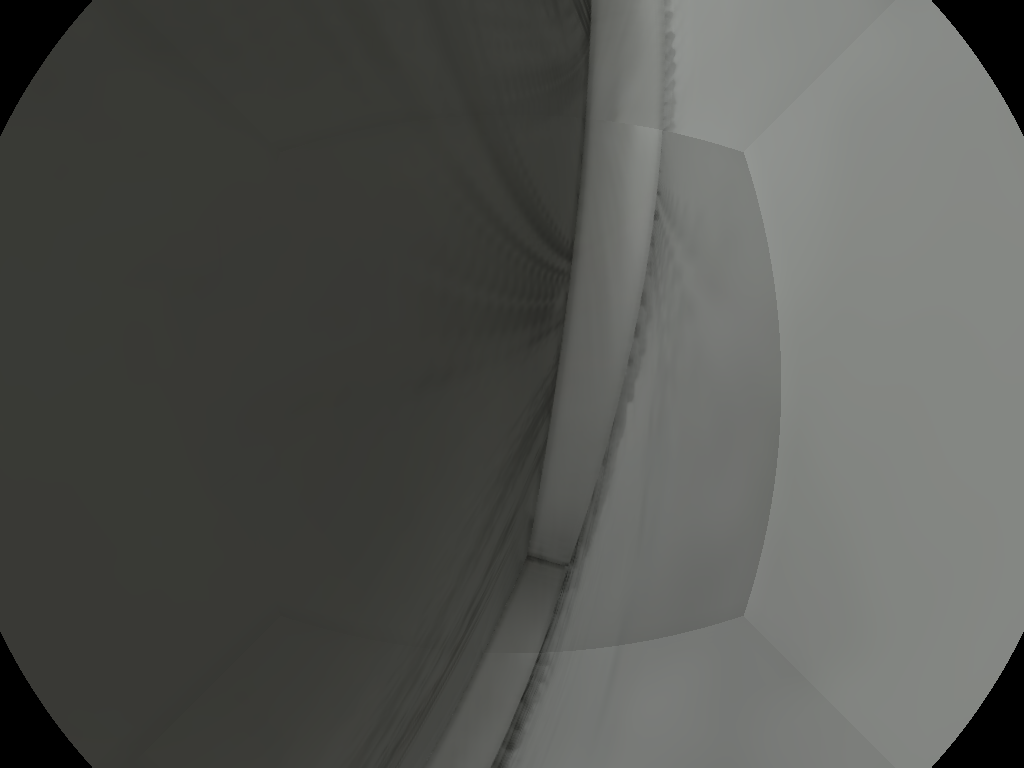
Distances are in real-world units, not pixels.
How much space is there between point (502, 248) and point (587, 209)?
1.386 feet

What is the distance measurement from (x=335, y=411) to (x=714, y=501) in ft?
0.548

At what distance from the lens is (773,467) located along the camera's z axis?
0.048 m

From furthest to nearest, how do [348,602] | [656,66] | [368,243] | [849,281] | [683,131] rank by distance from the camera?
[656,66]
[683,131]
[348,602]
[368,243]
[849,281]

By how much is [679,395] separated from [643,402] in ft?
0.473

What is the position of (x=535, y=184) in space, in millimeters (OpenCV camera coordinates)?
(28, -242, 367)

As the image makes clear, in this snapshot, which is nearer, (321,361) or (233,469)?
(233,469)

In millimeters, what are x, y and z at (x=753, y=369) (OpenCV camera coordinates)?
(56, -3, 66)

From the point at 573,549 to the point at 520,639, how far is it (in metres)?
0.364

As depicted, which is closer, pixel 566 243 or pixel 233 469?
pixel 233 469

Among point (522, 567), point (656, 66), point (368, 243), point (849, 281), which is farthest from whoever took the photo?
point (522, 567)

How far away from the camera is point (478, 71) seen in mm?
183

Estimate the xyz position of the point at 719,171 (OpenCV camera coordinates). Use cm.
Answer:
(8.9, -9.1, 10.8)

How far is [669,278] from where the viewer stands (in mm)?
253

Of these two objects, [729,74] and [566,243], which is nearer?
[729,74]

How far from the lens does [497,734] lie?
0.583 metres

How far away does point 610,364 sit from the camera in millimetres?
767

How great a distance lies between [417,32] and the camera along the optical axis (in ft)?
0.379

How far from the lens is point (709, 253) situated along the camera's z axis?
12.4cm

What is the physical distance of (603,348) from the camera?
2.484 feet

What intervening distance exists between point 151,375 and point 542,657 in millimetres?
782

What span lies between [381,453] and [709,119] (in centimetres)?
27.6

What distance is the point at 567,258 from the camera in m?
0.644
